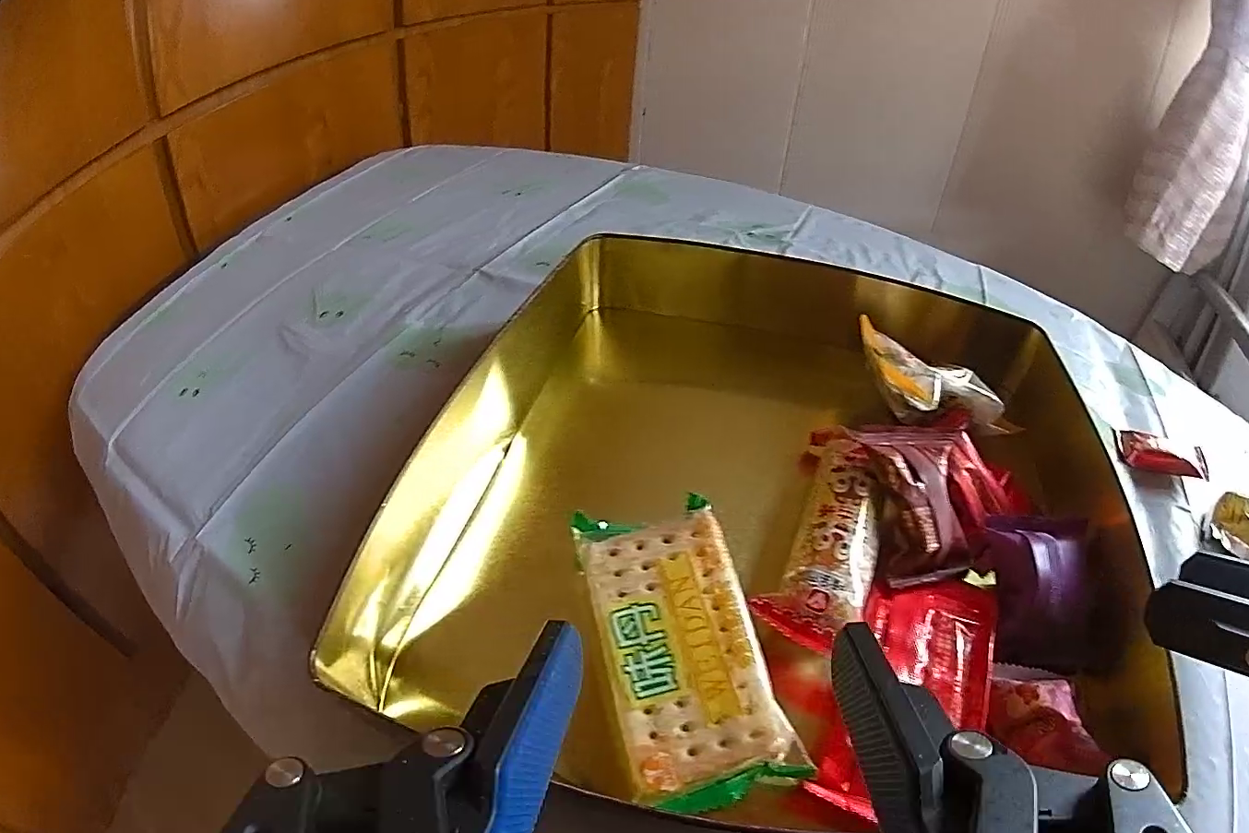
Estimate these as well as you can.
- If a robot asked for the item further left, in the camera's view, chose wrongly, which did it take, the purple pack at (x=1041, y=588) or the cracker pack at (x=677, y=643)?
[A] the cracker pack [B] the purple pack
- B
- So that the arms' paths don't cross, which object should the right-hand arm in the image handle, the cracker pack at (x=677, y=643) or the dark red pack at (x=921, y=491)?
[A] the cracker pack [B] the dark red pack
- B
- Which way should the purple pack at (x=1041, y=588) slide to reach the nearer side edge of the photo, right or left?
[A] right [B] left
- A
